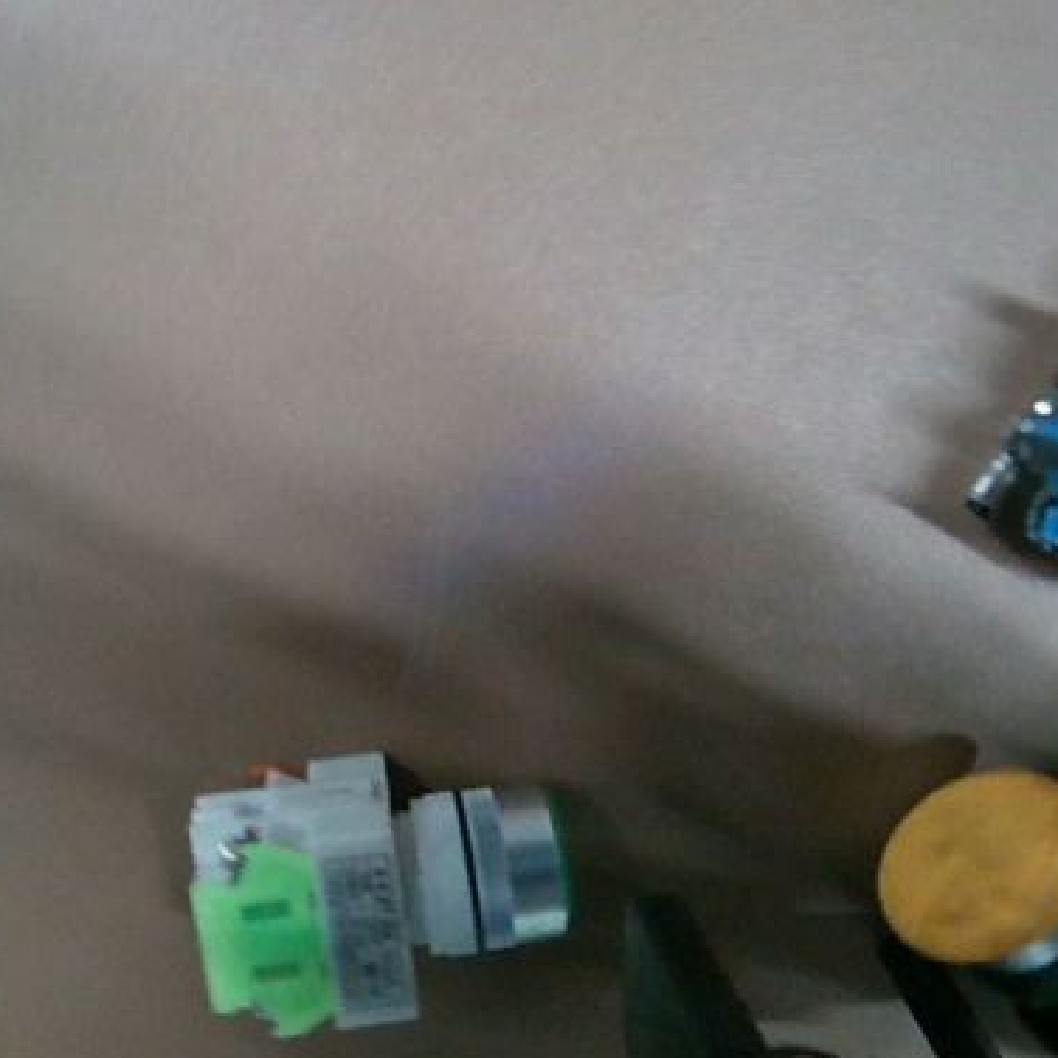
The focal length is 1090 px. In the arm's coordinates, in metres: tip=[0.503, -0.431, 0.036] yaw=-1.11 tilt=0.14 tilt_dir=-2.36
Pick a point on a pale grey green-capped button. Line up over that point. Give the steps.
Pale grey green-capped button: pixel (370, 899)
Spot straight below the gripper: (310, 914)
Offset right in the picture: about 0.010 m
Offset up in the picture: about 0.003 m
Picture right, in the arm's axes = (cos(yaw), sin(yaw)) = (cos(-1.11), sin(-1.11)) = (0.445, -0.896)
Picture up, in the arm's axes = (-sin(yaw), cos(yaw)) = (0.896, 0.445)
Move = offset right * picture right + offset up * picture up = 0.010 * (0.445, -0.896) + 0.003 * (0.896, 0.445) = (0.007, -0.008) m
New position = tip + move = (0.503, -0.431) + (0.007, -0.008) = (0.510, -0.439) m
Distance to move = sqrt(0.007^2 + (-0.008)^2) = 0.011 m
Lined up to begin with (within 0.02 m)? 0.011 < 0.02, so yes
